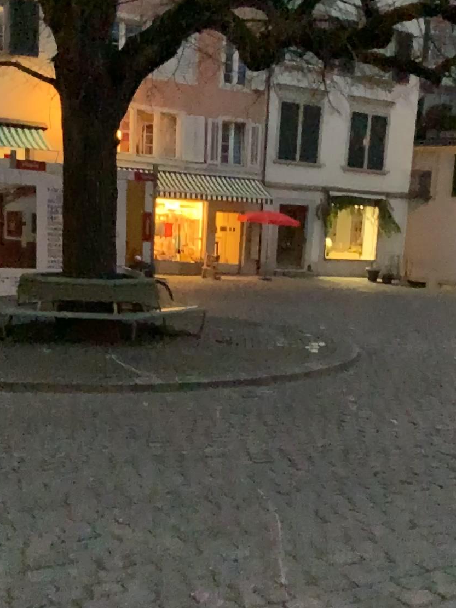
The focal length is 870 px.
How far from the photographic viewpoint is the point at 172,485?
4.83m

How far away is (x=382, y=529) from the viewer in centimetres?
419

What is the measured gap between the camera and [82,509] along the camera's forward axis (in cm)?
437

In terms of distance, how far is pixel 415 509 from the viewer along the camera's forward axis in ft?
14.8

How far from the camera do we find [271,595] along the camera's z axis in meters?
3.35
